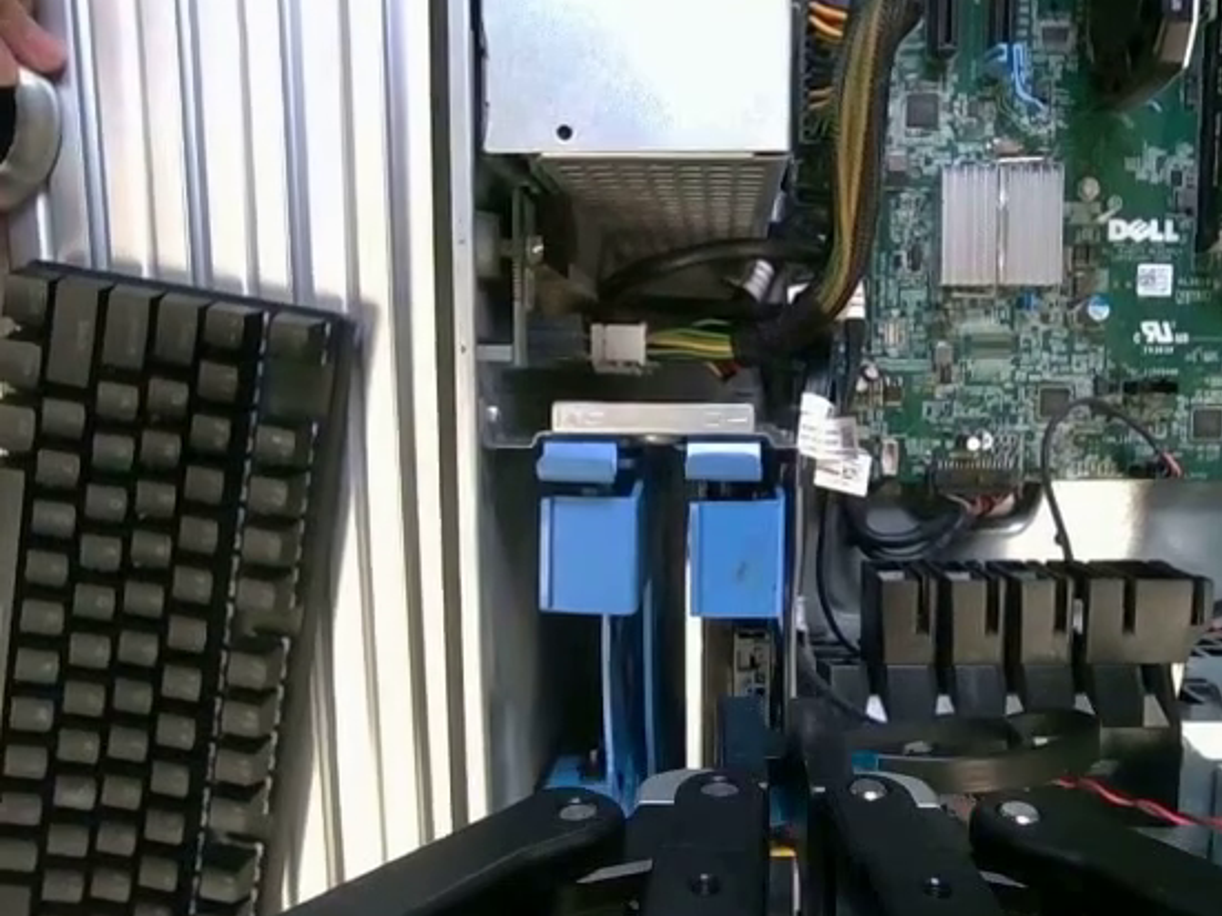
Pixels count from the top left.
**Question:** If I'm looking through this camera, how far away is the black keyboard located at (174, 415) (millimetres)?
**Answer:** 320 mm.

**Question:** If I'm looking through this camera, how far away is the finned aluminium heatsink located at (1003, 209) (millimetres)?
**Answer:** 312 mm.

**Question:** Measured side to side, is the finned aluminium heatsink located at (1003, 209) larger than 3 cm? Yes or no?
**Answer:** Yes.

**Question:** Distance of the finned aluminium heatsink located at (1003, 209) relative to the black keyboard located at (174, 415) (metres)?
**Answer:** 0.312 m.

